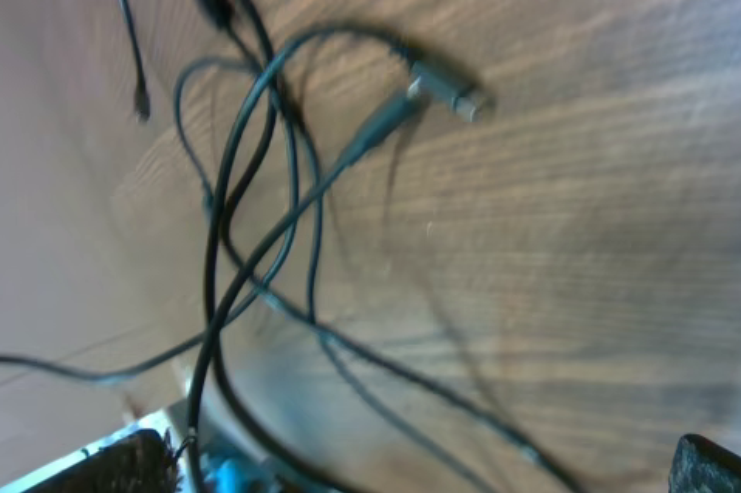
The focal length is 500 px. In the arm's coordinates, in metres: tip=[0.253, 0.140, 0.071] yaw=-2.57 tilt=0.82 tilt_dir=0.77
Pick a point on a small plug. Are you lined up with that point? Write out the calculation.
Small plug: at (441, 84)
Where the gripper would land if lowered vertically: (640, 288)
Error right in the image ≈ -0.076 m
Error up in the image ≈ 0.044 m
Image right, in the arm's axes = (cos(yaw), sin(yaw)) = (cos(-2.57), sin(-2.57)) = (-0.841, -0.541)
Image up, in the arm's axes = (-sin(yaw), cos(yaw)) = (0.541, -0.841)
Move = error right · image right + error up · image up = -0.076 · (-0.841, -0.541) + 0.044 · (0.541, -0.841) = (0.088, 0.004) m
Goal = tip + move = (0.253, 0.140) + (0.088, 0.004) = (0.341, 0.144) m
Distance to move = √(0.088² + 0.004²) = 0.088 m
Lined up (within 0.02 m)? 0.088 ≥ 0.02, so no
